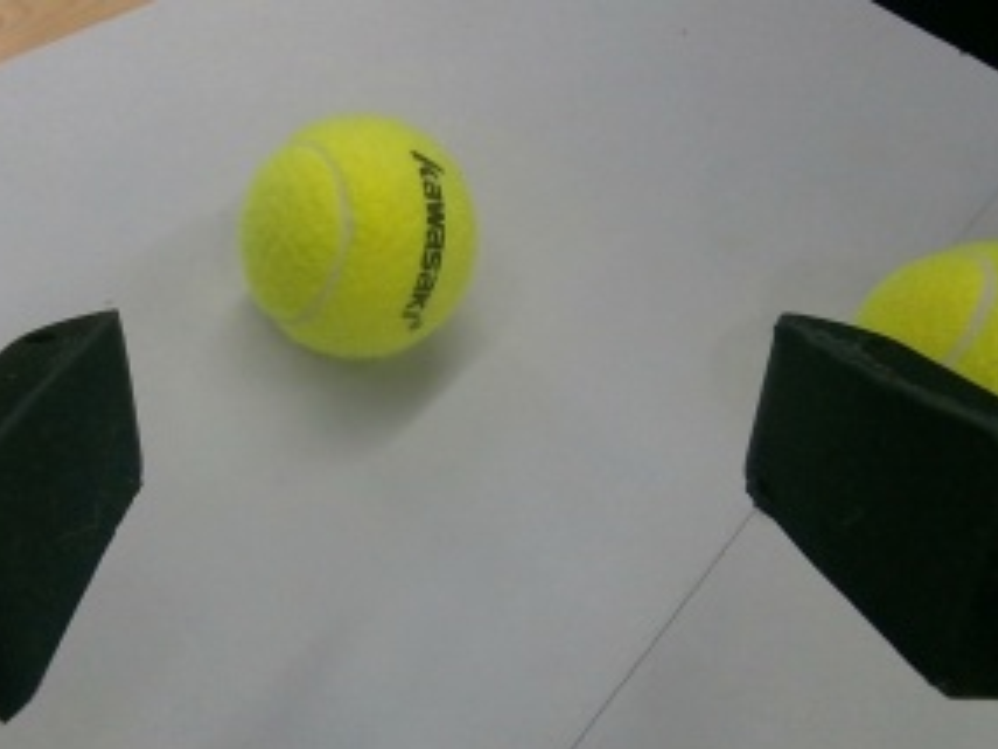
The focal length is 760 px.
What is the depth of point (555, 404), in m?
0.235
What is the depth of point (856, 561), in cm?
8.3
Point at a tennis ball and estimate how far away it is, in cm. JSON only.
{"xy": [355, 215], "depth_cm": 18.5}
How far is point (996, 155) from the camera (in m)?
0.338
